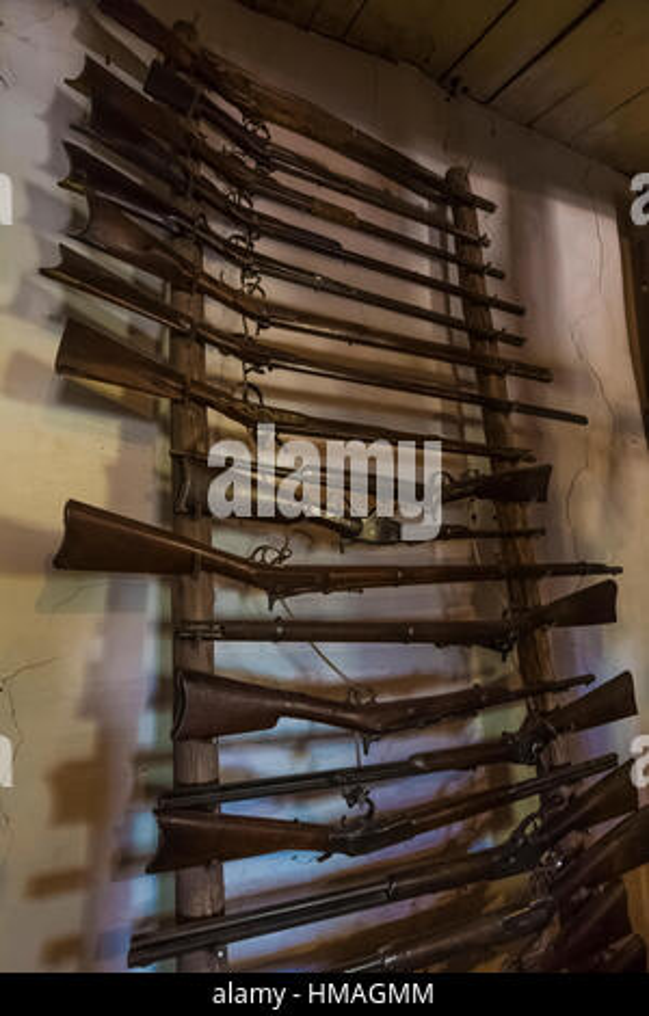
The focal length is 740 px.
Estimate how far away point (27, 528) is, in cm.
160.6
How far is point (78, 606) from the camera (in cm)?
163.6
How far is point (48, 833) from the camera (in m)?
1.512
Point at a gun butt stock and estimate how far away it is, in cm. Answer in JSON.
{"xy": [228, 839], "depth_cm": 148.9}
